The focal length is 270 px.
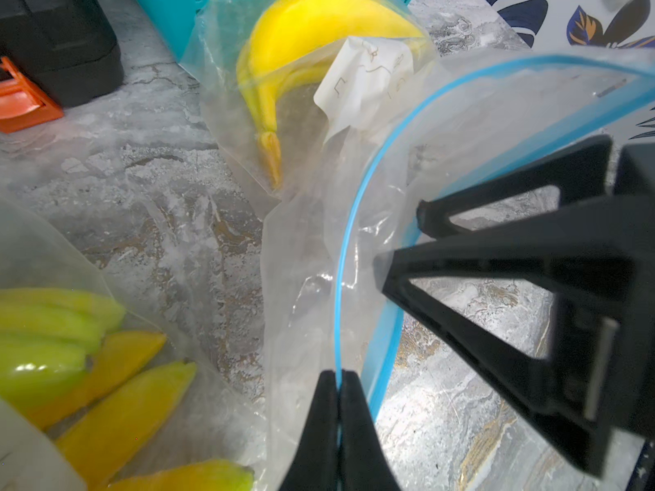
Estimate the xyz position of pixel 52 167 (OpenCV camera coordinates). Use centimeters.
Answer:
(-19.2, -5.1, 20.1)

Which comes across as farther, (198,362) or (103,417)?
(198,362)

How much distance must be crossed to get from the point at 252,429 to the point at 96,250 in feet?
0.493

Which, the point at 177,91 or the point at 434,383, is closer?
the point at 434,383

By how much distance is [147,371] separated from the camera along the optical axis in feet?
0.535

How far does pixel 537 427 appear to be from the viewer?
0.091 m

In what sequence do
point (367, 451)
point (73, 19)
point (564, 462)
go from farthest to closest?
point (564, 462) → point (73, 19) → point (367, 451)

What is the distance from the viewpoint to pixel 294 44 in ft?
0.628

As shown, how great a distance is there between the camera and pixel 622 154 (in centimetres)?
6.9

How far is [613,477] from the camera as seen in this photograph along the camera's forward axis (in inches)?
8.46

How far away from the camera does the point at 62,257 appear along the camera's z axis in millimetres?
187

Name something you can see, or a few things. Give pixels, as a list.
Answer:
- zip-top bag (486, 123)

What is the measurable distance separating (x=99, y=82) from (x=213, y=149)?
8.7cm

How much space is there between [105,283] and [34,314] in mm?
59

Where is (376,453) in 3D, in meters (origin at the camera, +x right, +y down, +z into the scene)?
(0.011, 0.044, 0.064)

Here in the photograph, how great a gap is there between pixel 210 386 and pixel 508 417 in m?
0.221

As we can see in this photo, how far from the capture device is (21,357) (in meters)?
0.111

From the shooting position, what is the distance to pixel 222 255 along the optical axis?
20.6 cm
